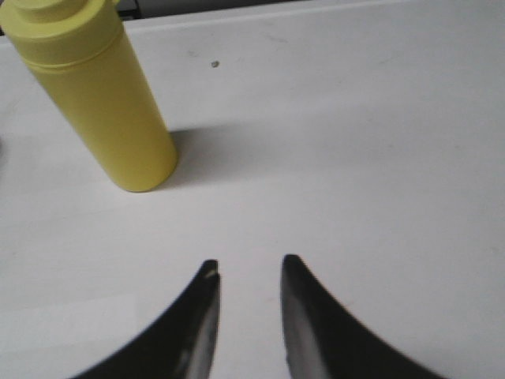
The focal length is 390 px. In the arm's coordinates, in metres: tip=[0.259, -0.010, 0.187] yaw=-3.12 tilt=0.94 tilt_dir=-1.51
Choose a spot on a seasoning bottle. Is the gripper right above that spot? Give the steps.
Seasoning bottle: pixel (99, 95)
Where the gripper would land: (278, 371)
Gap right in the picture ≈ -0.097 m
Gap up in the picture ≈ 0.139 m
Picture right, in the arm's axes = (cos(yaw), sin(yaw)) = (cos(-3.12), sin(-3.12)) = (-1.000, -0.022)
Picture up, in the arm's axes = (-sin(yaw), cos(yaw)) = (0.022, -1.000)
Move = gap right × picture right + gap up × picture up = -0.097 × (-1.000, -0.022) + 0.139 × (0.022, -1.000) = (0.100, -0.137) m
New position = tip + move = (0.259, -0.010) + (0.100, -0.137) = (0.359, -0.147) m
Distance to move = √(0.100² + (-0.137)²) = 0.170 m
Lined up (within 0.02 m)? 0.170 ≥ 0.02, so no
